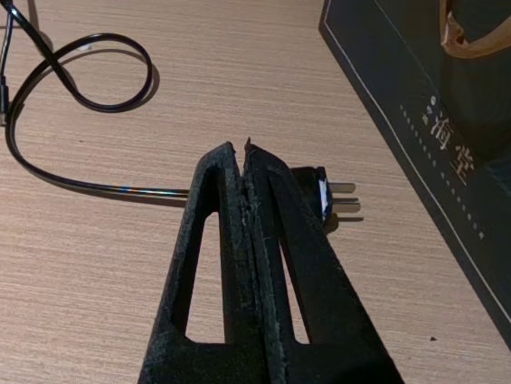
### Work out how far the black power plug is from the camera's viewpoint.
11.2 inches.

